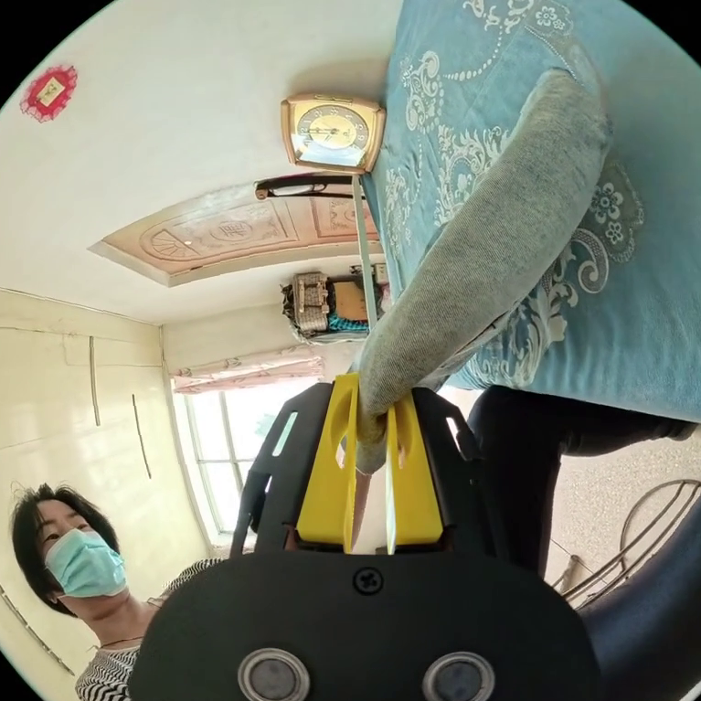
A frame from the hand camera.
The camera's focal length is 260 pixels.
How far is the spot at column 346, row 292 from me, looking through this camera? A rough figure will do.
88 in
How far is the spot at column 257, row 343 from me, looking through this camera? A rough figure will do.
106 in
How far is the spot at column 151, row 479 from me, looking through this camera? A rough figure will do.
83 in
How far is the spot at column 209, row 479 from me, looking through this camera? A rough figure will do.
116 in
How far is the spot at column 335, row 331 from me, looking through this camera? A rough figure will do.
90 in
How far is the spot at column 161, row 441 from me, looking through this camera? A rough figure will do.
96 in
